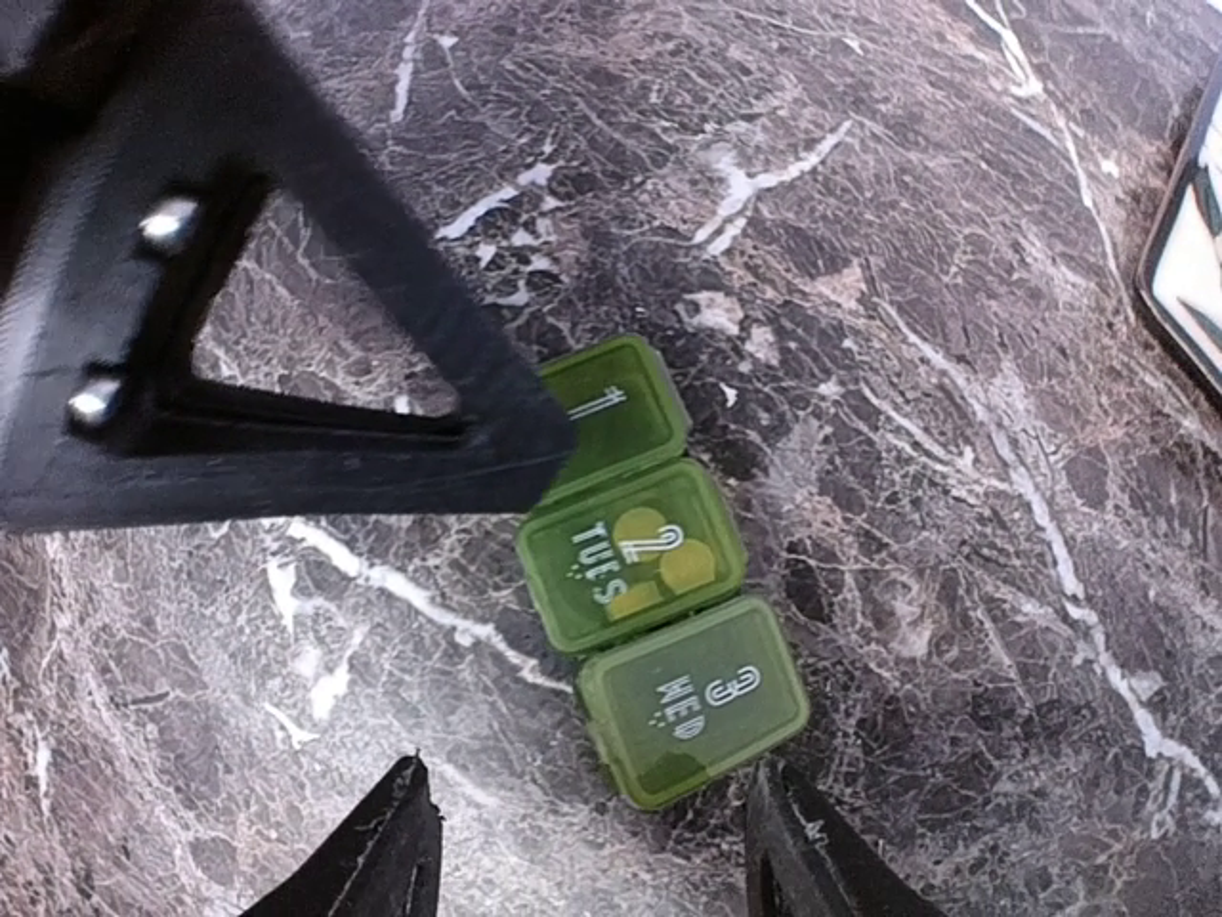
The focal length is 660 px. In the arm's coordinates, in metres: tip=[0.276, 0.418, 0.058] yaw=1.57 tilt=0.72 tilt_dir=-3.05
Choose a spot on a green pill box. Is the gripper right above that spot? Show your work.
Green pill box: at (690, 702)
Going straight down, the gripper lands at: (603, 772)
Gap right in the image ≈ 0.016 m
Gap up in the image ≈ 0.013 m
Image right, in the arm's axes = (cos(yaw), sin(yaw)) = (cos(1.57), sin(1.57)) = (0.001, 1.000)
Image up, in the arm's axes = (-sin(yaw), cos(yaw)) = (-1.000, 0.001)
Move = gap right × image right + gap up × image up = 0.016 × (0.001, 1.000) + 0.013 × (-1.000, 0.001) = (-0.013, 0.016) m
Goal = tip + move = (0.276, 0.418) + (-0.013, 0.016) = (0.263, 0.434) m
Distance to move = √((-0.013)² + 0.016²) = 0.021 m
Lined up (within 0.02 m)? 0.021 ≥ 0.02, so no
